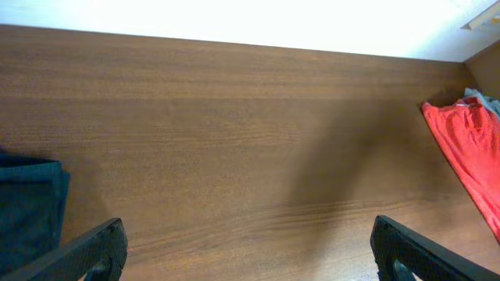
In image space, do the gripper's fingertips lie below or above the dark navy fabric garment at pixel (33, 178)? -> Below
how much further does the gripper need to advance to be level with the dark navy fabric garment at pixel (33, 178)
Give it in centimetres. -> 19.7 cm
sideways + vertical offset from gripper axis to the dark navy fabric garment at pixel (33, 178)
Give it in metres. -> Left by 0.280 m, down by 0.113 m
